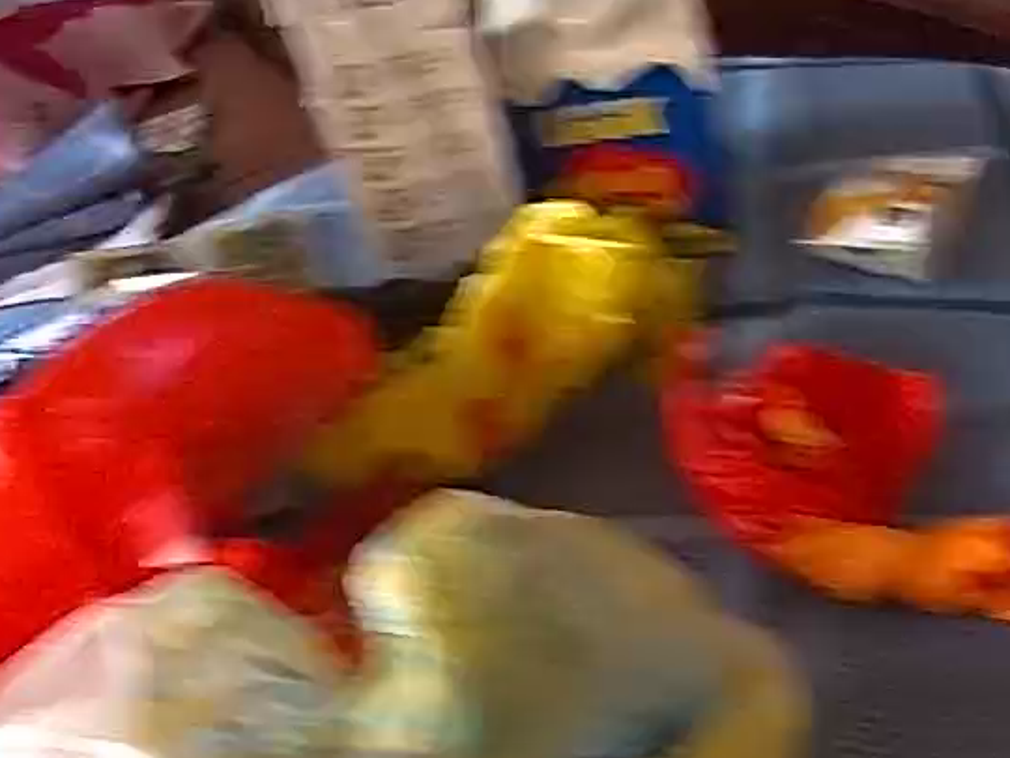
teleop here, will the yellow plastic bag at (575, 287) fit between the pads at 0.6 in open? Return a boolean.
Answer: False
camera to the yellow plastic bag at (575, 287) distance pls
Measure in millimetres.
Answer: 276 mm
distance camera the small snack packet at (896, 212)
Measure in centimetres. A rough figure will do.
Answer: 32 cm
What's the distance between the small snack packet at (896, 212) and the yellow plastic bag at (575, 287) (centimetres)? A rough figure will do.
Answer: 13 cm
